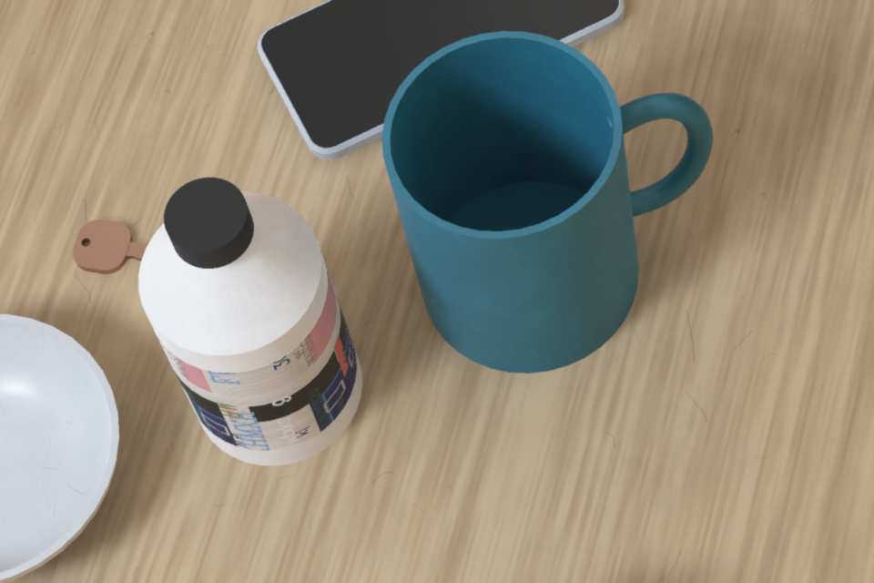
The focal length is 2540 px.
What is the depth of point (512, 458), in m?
0.994
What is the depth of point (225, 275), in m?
0.905
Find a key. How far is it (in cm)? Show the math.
Location: (106, 247)
Edge pixels: (101, 273), (118, 222)
Apparent span = sqrt((118 - 101)^2 + (273 - 222)^2) = 54 px
True span: about 2.4 cm
Depth = focal length * true span / apparent span = 2540 * 2.4 / 54 = 112.9 cm
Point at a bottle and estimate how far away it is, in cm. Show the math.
Location: (250, 322)
Edge pixels: (169, 358), (331, 279)
Apparent span = sqrt((331 - 169)^2 + (358 - 279)^2) = 180 px
True span: about 6.7 cm
Depth = focal length * true span / apparent span = 2540 * 6.7 / 180 = 94.5 cm
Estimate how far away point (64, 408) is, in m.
1.020
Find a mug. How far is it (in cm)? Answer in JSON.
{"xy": [518, 168], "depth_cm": 103.7}
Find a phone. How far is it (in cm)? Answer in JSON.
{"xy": [380, 46], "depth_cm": 108.1}
